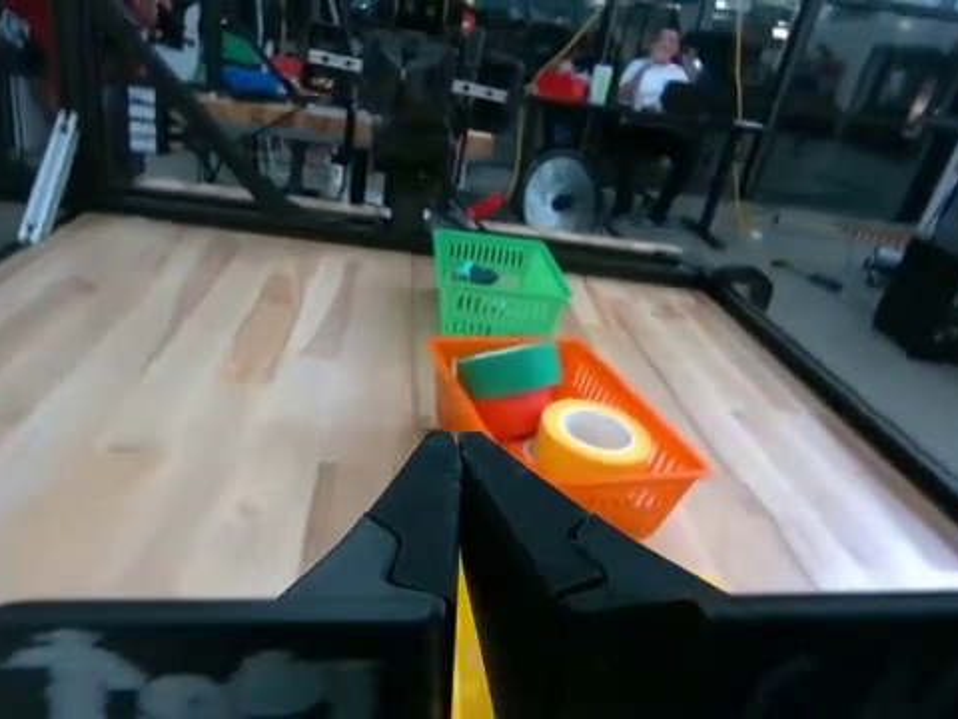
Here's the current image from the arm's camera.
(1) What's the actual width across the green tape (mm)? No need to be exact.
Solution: approximately 28 millimetres
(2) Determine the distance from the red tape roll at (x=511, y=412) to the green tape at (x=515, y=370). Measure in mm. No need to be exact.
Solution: approximately 25 millimetres
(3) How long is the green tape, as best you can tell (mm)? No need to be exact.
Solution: approximately 60 millimetres
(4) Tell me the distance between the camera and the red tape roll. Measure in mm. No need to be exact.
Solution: approximately 383 millimetres
